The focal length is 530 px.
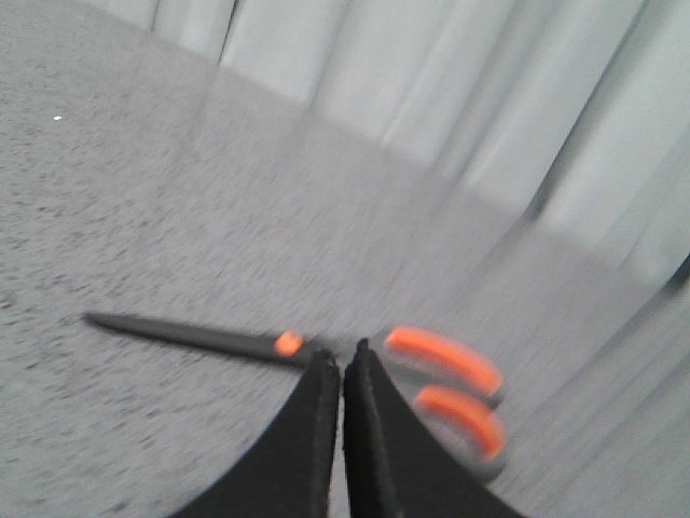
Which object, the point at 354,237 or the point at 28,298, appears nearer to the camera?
the point at 28,298

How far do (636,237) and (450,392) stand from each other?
504mm

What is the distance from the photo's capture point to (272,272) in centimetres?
28.4

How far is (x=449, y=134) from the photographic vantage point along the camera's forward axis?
0.605 meters

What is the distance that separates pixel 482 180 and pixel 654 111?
199mm

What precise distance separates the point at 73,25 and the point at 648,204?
0.637 metres

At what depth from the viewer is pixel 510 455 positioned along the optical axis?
251 mm

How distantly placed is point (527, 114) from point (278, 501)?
1.959ft

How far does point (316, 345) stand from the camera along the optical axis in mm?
240

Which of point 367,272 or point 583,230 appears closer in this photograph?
point 367,272

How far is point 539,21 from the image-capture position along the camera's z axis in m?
0.572

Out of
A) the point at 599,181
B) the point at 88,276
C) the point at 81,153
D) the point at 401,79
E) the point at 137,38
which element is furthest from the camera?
the point at 599,181

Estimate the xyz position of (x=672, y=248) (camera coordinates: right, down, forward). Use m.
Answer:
(0.425, 0.015, 0.699)

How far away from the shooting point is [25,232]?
0.731 ft

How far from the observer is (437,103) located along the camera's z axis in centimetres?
58.4

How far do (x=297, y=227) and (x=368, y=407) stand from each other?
259mm

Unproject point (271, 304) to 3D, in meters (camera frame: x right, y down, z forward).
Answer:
(-0.036, 0.033, 0.259)

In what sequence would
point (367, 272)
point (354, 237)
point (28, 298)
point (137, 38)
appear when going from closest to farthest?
point (28, 298)
point (367, 272)
point (354, 237)
point (137, 38)

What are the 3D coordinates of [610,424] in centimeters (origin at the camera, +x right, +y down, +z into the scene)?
(16.1, 11.3, 32.5)

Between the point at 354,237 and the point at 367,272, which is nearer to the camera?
the point at 367,272

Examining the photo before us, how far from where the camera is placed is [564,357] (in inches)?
14.60

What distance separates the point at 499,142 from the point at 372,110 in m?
0.151

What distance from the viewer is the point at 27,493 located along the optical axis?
0.460 ft
